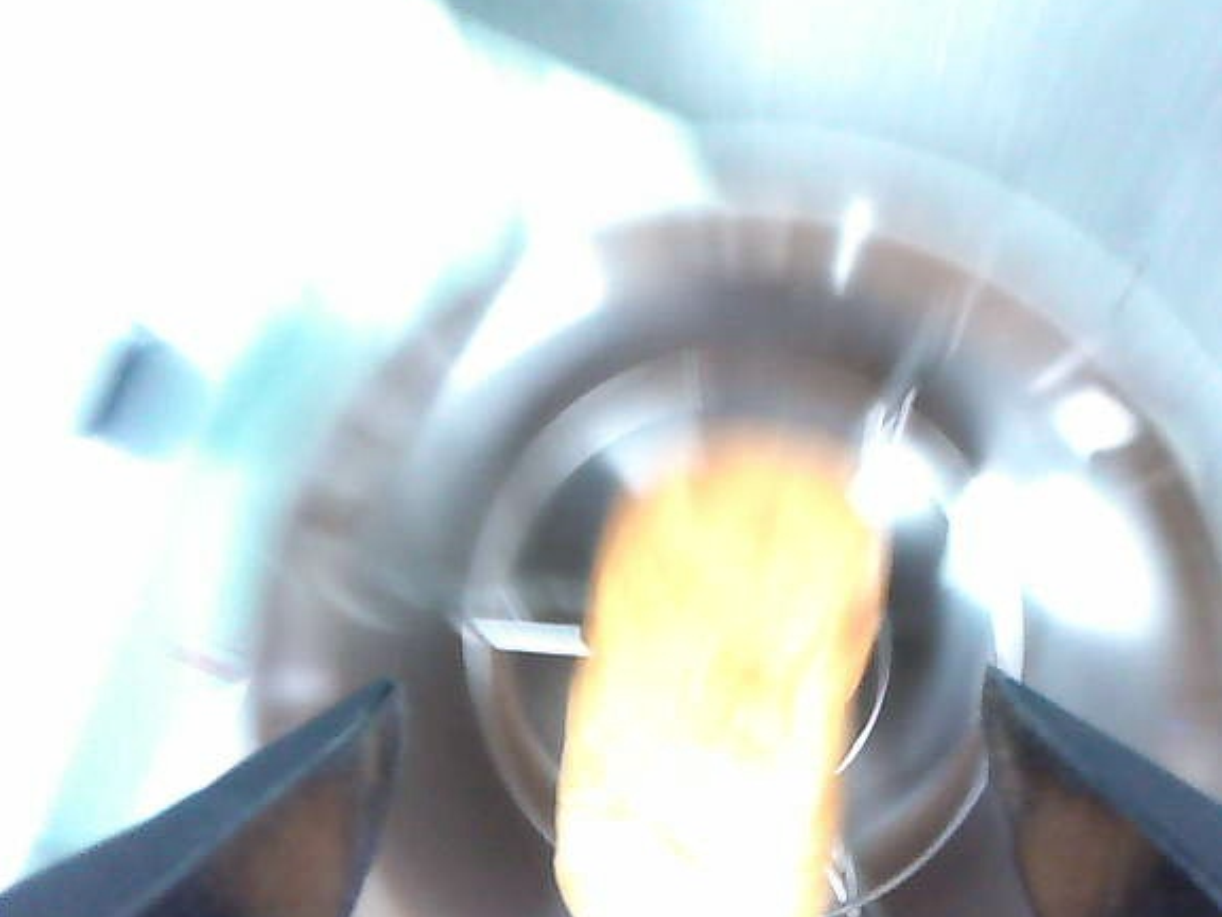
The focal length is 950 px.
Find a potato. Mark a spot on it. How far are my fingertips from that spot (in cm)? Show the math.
Where the fingertips would meet: at (699, 708), depth ≈ 12.3 cm
Potato: at (739, 586), depth ≈ 15.2 cm
Ahead = object depth - fingertip depth = 15.2 - 12.3 = 2.9 cm
Right of the fingertips ≈ 0.7 cm
Down from the fingertips ≈ -1.2 cm
Straight-line distance = √(ahead² + right² + down²) = √(2.9² + 0.7² + (-1.2)²) = 3.2 cm
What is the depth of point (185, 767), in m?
0.200
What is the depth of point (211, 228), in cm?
18.2
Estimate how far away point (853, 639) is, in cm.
15.0
